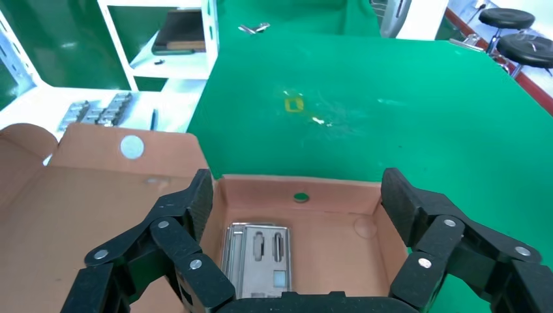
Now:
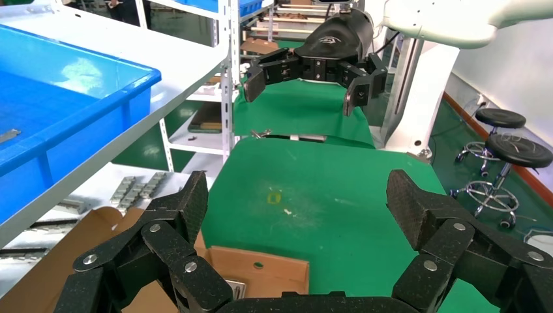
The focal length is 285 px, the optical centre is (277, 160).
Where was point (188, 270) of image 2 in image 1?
on the gripper
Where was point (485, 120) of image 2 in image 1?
[490, 22]
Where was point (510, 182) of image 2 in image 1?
hidden
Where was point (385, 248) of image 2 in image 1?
[464, 156]
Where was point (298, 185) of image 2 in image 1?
[324, 86]
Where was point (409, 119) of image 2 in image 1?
[412, 21]
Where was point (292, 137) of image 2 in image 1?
hidden
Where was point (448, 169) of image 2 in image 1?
hidden
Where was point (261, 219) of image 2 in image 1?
[283, 133]
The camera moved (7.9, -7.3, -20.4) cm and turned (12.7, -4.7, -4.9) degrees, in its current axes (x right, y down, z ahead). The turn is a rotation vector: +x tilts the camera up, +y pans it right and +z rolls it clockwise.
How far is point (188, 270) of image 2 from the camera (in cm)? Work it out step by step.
Match in image 1: it moves with the camera, so can't triangulate
Estimated depth ≈ 8.6 cm
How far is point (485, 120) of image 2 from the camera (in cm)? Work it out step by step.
Match in image 1: (490, 22)
Lens distortion: small
Corrected for the turn = (490, 22) rotated by (-12.7, 4.7, 4.9) degrees = (520, 106)
Parallax in x = 520 − 485 = 35 px
Pixels from centre = 520 − 277 = 243 px
Depth = (focal length × move right − pixels from centre × move ahead) / parallax = (285 × 7.9 − 243 × (-20.4)) / 35 = (2251.5 − (-4957.2)) / 35 = 7208.7 / 35 = 206.0 cm
